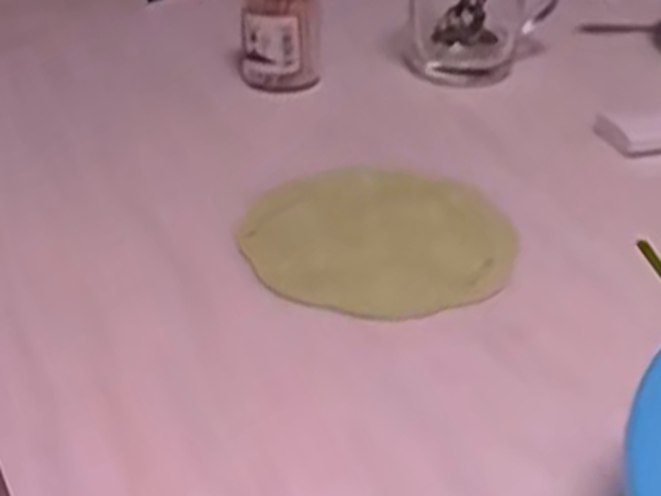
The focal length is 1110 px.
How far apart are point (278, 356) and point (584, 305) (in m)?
0.156

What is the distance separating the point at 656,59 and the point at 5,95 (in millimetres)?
445

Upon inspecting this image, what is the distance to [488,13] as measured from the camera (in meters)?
0.729

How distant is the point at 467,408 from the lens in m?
0.420

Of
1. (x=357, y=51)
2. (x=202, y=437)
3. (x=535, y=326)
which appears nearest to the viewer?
(x=202, y=437)

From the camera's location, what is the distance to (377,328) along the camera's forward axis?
459 millimetres

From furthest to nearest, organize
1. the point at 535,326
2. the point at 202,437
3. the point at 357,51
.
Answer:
the point at 357,51 → the point at 535,326 → the point at 202,437

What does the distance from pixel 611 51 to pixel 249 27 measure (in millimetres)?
267

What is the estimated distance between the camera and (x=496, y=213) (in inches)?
21.43

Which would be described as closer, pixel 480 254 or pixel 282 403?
pixel 282 403

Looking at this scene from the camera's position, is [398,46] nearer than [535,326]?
No

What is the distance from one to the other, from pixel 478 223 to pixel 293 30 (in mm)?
197

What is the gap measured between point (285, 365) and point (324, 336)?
0.109 ft

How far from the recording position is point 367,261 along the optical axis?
51.6 centimetres

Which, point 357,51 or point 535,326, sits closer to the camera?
point 535,326

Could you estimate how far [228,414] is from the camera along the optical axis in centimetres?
39.3

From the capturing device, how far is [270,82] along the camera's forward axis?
0.686 metres

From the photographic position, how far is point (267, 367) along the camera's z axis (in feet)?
1.347

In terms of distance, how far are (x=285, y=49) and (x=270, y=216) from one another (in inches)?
6.36

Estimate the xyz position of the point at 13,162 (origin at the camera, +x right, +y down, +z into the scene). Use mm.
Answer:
(-242, -65, 838)

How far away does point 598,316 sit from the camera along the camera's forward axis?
492 mm

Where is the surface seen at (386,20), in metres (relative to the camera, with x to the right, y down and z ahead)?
(0.036, -0.145, 0.710)

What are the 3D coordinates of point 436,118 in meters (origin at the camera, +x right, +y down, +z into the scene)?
(0.071, -0.087, 0.751)
